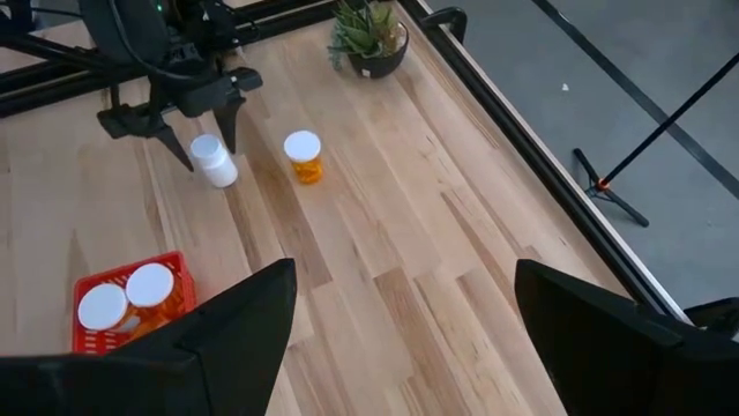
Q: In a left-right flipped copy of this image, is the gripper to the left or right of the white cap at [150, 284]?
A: left
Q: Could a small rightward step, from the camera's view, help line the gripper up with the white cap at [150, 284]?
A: no
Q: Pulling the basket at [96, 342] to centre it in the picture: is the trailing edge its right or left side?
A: left
